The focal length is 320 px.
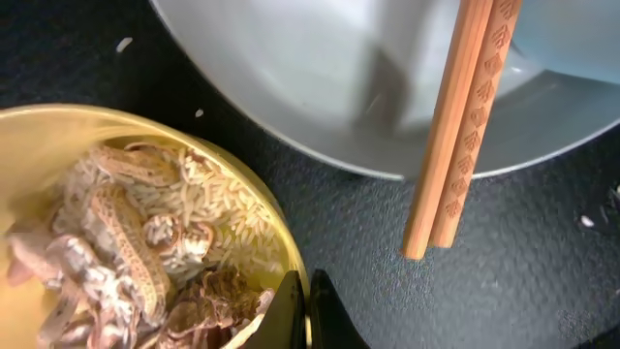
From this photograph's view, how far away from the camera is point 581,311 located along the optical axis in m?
0.143

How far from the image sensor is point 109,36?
10.9 centimetres

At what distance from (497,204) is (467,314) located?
5.5cm

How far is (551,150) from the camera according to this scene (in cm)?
9.9

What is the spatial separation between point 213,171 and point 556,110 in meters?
0.119

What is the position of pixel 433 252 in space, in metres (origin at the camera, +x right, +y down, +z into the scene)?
(0.053, 0.033, 0.135)

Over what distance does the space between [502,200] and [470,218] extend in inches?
0.57

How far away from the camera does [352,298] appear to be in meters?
0.141

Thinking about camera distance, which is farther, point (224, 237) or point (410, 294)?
point (410, 294)

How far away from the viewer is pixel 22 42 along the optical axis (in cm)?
11.0

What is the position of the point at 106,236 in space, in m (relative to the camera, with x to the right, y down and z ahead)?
(-0.069, 0.021, 0.106)

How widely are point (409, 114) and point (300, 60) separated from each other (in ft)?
0.144

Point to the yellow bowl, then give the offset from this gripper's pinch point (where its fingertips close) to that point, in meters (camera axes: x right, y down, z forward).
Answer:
[44,145], offset (-0.086, -0.043, 0.006)

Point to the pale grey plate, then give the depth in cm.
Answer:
[320,88], 11.4 cm

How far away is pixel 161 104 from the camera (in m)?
0.116

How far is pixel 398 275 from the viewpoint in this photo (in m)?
0.138

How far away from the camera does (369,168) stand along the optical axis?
0.102 meters

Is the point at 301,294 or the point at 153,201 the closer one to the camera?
the point at 301,294

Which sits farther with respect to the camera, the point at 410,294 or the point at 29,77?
the point at 410,294
